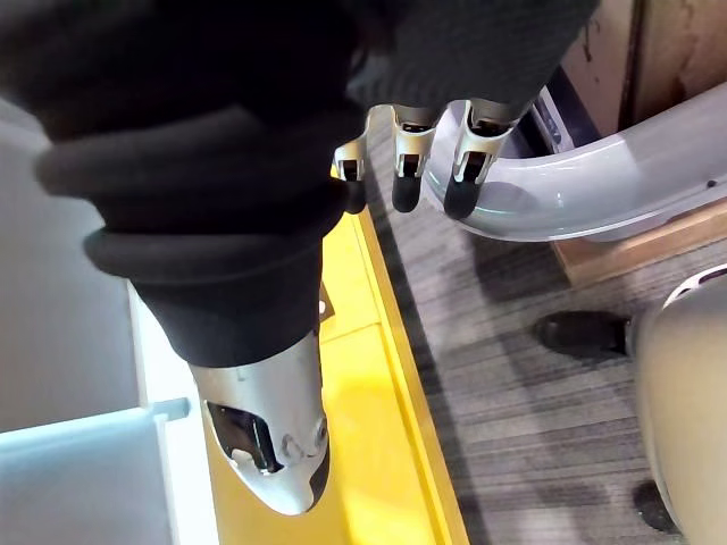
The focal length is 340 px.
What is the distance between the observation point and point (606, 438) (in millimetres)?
509

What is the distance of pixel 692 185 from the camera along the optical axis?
109mm

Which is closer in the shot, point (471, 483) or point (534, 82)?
point (534, 82)

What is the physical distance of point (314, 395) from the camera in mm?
76

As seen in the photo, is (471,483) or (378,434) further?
(471,483)

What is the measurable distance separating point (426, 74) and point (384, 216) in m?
0.703

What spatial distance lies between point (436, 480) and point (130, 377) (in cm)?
84.4

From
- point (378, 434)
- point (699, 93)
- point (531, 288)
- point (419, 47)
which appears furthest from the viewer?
point (531, 288)

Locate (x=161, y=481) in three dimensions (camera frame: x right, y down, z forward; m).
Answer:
(-0.494, 0.505, 0.886)

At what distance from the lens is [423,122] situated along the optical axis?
12.9cm

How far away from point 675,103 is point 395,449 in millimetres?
436

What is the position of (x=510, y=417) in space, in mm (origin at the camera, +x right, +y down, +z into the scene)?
(262, 222, 582)

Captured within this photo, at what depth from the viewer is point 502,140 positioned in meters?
0.120

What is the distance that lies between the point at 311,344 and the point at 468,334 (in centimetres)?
60.6

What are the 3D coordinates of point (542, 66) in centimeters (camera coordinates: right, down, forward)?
(4.0, -4.6, 7.3)

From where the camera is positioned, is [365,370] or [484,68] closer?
[484,68]

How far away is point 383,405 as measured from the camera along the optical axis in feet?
1.528

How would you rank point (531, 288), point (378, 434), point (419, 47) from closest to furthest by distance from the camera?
point (419, 47) → point (378, 434) → point (531, 288)

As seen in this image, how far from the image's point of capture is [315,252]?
0.198ft

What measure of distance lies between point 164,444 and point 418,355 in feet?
2.395

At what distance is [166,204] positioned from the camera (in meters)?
0.047

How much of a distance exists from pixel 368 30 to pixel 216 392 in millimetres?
68

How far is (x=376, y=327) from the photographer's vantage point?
49.0 centimetres
